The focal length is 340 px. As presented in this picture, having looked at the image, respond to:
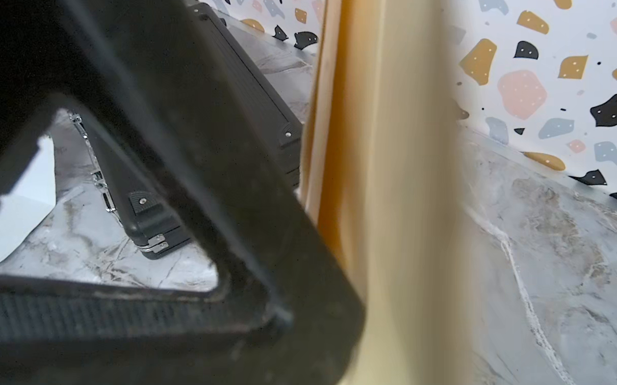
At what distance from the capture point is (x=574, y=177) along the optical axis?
1.480 ft

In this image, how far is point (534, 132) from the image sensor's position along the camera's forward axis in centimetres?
44.9

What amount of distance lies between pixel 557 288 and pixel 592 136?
0.610 feet

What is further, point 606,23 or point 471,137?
point 471,137

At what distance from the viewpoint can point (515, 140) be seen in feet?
1.540

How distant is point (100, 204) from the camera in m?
0.400

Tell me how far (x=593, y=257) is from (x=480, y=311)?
0.153 m

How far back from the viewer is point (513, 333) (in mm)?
319

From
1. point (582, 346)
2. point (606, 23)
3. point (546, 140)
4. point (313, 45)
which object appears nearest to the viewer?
point (582, 346)

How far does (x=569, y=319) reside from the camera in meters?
0.327

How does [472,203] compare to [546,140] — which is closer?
[472,203]

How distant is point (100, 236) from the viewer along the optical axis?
1.240ft

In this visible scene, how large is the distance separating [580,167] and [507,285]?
0.209m

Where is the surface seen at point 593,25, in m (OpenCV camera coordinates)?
(0.282, -0.152, 0.349)

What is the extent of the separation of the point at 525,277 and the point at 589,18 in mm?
247

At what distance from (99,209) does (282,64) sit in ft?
1.052

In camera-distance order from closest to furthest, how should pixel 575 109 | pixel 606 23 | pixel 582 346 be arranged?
pixel 582 346 → pixel 606 23 → pixel 575 109

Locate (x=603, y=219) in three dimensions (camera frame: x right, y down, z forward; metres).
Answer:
(0.348, 0.031, 0.392)

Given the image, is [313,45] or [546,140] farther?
[313,45]

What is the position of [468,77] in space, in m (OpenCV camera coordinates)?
(0.209, -0.137, 0.456)

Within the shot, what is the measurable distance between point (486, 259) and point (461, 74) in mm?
231

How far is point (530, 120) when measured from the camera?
441mm

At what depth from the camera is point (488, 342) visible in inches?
12.37
